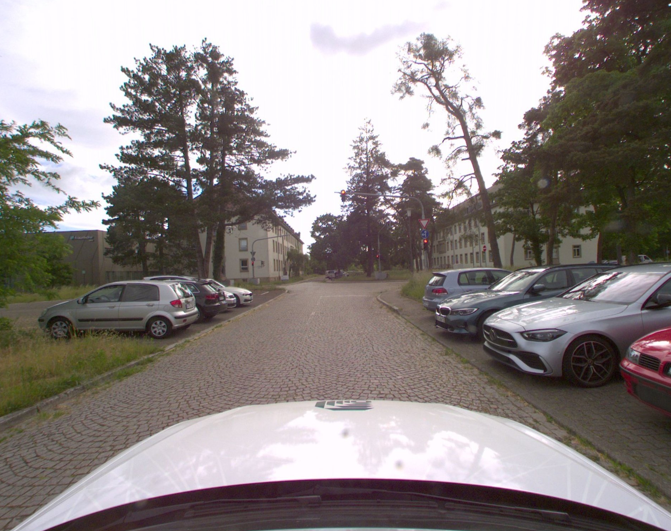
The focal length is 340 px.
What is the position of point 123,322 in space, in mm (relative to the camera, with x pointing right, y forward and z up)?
(-5421, 8834, -1437)

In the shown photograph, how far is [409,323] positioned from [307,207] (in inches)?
1009

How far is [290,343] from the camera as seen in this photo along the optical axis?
755 cm

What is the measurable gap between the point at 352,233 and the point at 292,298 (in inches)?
1315

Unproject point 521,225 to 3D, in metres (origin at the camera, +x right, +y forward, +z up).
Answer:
(17.27, 31.96, 3.67)

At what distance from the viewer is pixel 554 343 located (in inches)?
171

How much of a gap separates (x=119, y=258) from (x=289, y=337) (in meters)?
49.8

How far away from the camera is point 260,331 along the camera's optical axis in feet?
31.2

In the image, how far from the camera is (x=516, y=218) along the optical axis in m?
35.3

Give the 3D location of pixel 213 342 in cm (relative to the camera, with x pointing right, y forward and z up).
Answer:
(-298, 841, -185)

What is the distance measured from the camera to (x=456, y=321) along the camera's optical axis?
7203 millimetres

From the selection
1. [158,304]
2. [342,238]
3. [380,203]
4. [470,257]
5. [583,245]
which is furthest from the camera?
[470,257]

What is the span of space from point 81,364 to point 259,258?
173ft

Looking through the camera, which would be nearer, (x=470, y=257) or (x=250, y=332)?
(x=250, y=332)

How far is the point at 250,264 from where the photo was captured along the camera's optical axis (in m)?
57.9

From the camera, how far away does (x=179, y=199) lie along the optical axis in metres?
27.2

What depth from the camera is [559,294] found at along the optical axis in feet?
19.3

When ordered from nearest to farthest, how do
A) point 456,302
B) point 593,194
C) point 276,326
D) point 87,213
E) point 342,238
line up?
point 456,302 → point 276,326 → point 87,213 → point 593,194 → point 342,238

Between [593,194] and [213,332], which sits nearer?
[213,332]

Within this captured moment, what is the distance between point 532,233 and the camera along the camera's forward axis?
31026 millimetres

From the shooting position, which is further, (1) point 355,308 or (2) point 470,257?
(2) point 470,257

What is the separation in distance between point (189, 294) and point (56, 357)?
4188 millimetres

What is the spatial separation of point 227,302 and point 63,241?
5118mm
